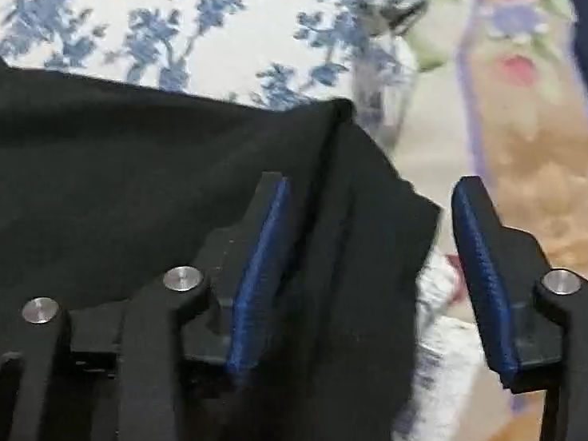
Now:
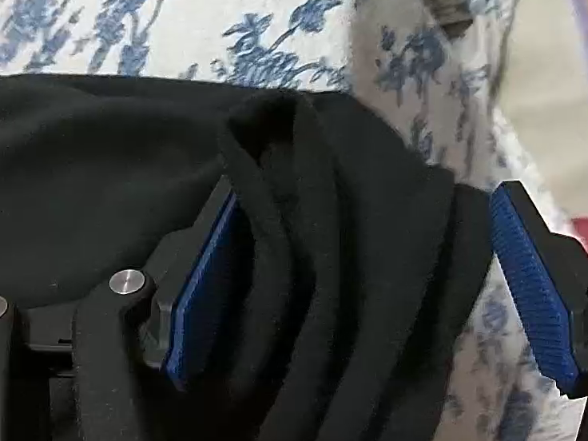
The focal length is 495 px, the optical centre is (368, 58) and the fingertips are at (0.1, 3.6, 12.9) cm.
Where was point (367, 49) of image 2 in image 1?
[359, 103]
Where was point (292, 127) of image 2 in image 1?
[338, 132]
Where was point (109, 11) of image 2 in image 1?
[139, 35]
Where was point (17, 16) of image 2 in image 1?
[21, 13]
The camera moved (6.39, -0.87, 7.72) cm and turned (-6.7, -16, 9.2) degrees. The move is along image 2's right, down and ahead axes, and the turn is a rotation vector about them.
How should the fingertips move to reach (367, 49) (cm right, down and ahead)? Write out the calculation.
Match in image 1: (359, 103)
Lens distortion: small
Without the rotation = (359, 103) rotated by (6.7, 16, -9.2) degrees = (502, 35)
Parallax in x = 502 − 367 = 135 px
Pixels from centre = 502 − 368 = 134 px
Depth = (focal length × move right − pixels from centre × move ahead) / parallax = (495 × 6.39 − 134 × 7.72) / 135 = (3163.05 − 1034.48) / 135 = 2128.57 / 135 = 15.8 cm
Right of the camera = (x − centre x) × depth / focal length = (367 − 368) × 15.8 / 495 = 0.0 cm
Down from the camera = (y − centre y) × depth / focal length = (49 − 58) × 15.8 / 495 = -0.3 cm
From the fingertips = (right, down, depth) − fingertips = (0.0, -0.3, 15.8) − (0.1, 3.6, 12.9) = (-0.1, -3.9, 2.9) cm
Is that point where the fingertips would close? no
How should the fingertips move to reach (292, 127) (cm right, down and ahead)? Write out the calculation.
Match in image 1: (338, 132)
Lens distortion: small
Without the rotation = (338, 132) rotated by (6.7, 16, -9.2) degrees = (485, 67)
Parallax in x = 485 − 292 = 193 px
Pixels from centre = 485 − 368 = 117 px
Depth = (focal length × move right − pixels from centre × move ahead) / parallax = (495 × 6.39 − 117 × 7.72) / 193 = (3163.05 − 903.24) / 193 = 2259.81 / 193 = 11.7 cm
Right of the camera = (x − centre x) × depth / focal length = (292 − 368) × 11.7 / 495 = -1.8 cm
Down from the camera = (y − centre y) × depth / focal length = (127 − 58) × 11.7 / 495 = 1.6 cm
From the fingertips = (right, down, depth) − fingertips = (-1.8, 1.6, 11.7) − (0.1, 3.6, 12.9) = (-1.9, -2.0, -1.2) cm
Is that point where the fingertips would close? no
